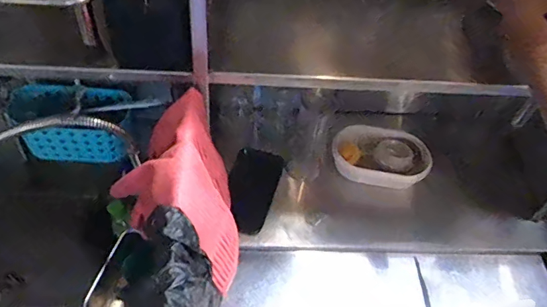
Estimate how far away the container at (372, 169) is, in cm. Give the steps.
Opposite edges: (331, 149), (432, 164)
True span ≈ 19.1 cm
Apparent span = √((432 − 331)² + (164 − 149)²) = 102 px
Focal length ≈ 460 px
Depth = focal length × true span / apparent span = 460 × 19.1 / 102 = 86.1 cm
